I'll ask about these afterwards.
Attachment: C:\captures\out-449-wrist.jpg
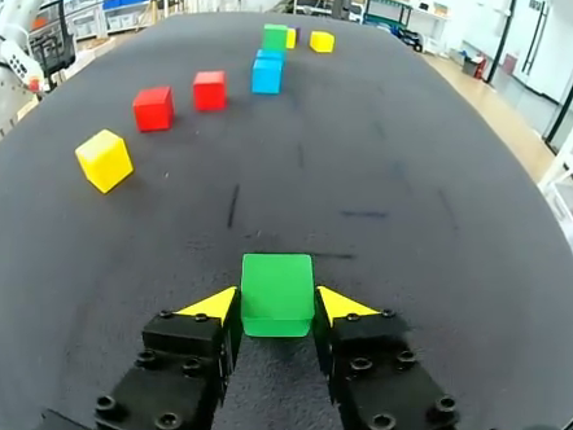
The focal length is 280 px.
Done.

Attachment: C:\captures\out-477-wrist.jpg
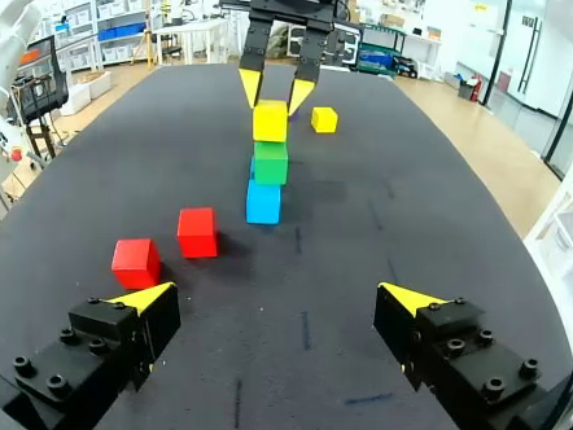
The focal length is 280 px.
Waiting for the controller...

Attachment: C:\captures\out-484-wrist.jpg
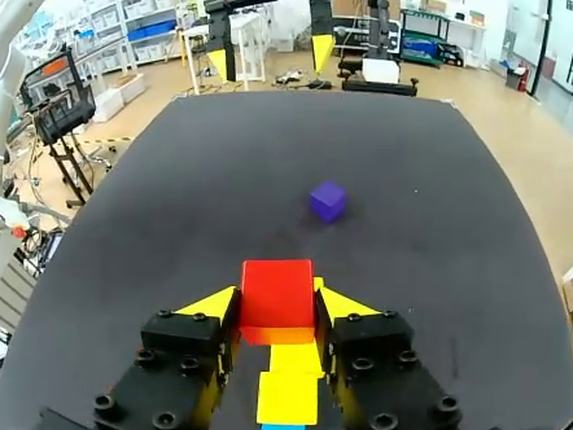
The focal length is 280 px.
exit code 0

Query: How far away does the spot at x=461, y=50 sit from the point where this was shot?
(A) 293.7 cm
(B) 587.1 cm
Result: A
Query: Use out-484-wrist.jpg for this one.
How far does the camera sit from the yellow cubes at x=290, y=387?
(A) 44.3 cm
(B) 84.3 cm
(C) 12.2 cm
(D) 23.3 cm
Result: C
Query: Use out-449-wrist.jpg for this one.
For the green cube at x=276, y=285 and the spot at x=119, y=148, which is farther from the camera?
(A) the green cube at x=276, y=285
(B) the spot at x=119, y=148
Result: B
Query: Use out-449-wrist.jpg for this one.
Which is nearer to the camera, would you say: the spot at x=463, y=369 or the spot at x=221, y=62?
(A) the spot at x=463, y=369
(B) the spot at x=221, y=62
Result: A
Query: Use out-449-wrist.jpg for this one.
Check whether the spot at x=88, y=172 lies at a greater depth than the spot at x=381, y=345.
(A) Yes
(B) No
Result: A
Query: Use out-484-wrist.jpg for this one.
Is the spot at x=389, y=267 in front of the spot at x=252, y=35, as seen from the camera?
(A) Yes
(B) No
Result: A
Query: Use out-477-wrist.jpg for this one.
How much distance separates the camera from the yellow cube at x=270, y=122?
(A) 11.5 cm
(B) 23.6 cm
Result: B
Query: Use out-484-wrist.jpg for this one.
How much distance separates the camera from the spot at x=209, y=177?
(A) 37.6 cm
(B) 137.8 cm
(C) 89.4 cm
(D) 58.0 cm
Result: A
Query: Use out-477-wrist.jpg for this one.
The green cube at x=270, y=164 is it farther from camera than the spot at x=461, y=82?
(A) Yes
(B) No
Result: B
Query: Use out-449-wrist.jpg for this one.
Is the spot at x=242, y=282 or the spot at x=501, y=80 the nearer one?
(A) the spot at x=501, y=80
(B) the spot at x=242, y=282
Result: B
